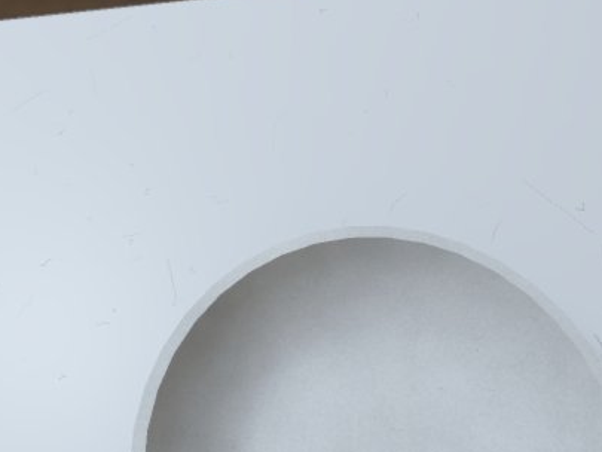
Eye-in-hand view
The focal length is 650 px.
Q: Depth-wise, the surface at (24, 106) or the bowl at (367, 415): which comes first?
(A) the bowl at (367, 415)
(B) the surface at (24, 106)
A: (A)
Q: Depth-wise, the surface at (188, 33) or the surface at (430, 342): which comes first?
(A) the surface at (430, 342)
(B) the surface at (188, 33)
A: (A)
Q: Let me know the depth of the surface at (66, 86).
(A) 44 millimetres
(B) 20 millimetres
(C) 207 millimetres
(D) 96 millimetres
A: (C)
